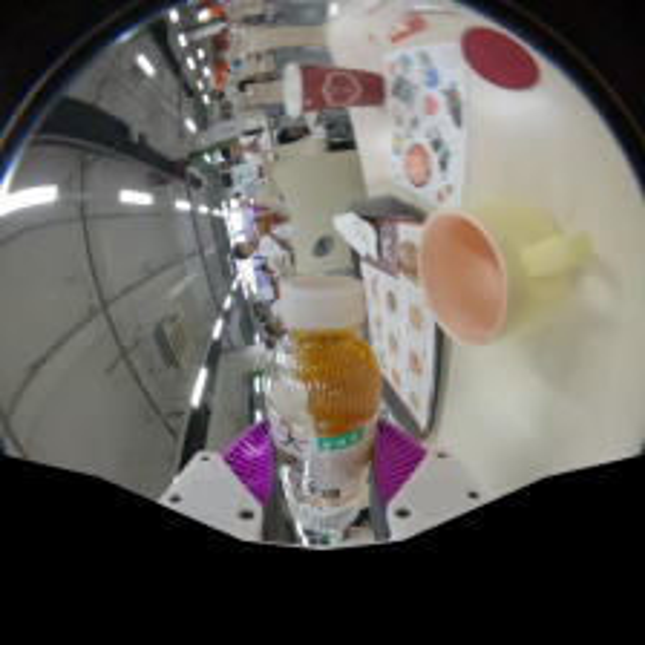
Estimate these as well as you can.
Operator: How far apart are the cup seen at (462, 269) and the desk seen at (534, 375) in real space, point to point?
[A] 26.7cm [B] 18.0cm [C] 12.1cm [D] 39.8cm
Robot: C
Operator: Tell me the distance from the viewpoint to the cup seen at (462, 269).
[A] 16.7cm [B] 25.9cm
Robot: A
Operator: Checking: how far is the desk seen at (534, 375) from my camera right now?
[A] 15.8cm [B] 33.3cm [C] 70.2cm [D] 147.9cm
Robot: A
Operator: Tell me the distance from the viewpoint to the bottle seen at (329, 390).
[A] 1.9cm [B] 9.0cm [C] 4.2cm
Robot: B
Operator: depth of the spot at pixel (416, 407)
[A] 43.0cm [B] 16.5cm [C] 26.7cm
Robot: A
